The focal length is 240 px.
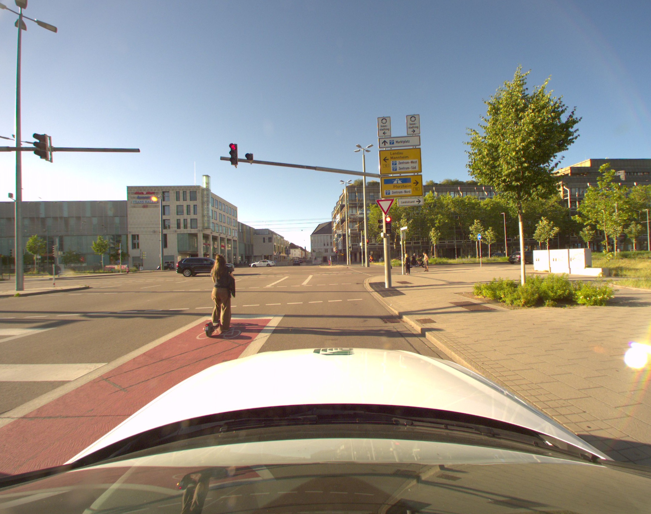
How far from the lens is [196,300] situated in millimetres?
8849

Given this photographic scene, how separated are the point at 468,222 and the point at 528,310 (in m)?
58.0

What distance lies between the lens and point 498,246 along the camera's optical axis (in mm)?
69312

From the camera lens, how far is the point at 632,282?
314 inches

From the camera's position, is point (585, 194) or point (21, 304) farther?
point (585, 194)

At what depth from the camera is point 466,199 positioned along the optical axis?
2326 inches

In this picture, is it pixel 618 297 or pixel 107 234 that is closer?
pixel 618 297

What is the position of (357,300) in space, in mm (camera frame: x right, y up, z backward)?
(944, -1518, -8417)

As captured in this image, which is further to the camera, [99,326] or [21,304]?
[21,304]

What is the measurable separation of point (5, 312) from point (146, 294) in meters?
3.81

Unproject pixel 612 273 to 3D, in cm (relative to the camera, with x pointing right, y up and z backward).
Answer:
(1445, -89, -1244)

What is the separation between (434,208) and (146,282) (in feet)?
190

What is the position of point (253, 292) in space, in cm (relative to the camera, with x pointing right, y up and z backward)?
(-337, -159, -1077)

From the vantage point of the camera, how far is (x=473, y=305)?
21.3ft

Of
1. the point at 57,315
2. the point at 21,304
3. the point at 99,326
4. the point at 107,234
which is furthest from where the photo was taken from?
the point at 107,234

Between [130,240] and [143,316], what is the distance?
69822mm

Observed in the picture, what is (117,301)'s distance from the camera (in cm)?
905

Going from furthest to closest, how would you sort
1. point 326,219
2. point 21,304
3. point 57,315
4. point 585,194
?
point 326,219, point 585,194, point 21,304, point 57,315

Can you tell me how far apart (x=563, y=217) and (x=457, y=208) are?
29014mm

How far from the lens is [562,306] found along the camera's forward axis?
5.83 metres

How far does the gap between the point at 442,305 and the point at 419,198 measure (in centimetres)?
577

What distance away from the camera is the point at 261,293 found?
10371 millimetres

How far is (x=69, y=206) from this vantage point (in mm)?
59325
